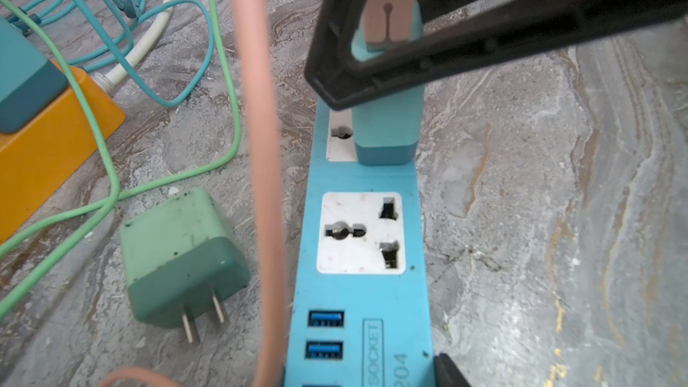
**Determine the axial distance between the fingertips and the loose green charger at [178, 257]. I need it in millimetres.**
About 28 millimetres along the axis.

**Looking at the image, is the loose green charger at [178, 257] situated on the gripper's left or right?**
Left, I think.

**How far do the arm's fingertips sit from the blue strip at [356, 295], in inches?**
The blue strip at [356, 295] is 0.9 inches away.

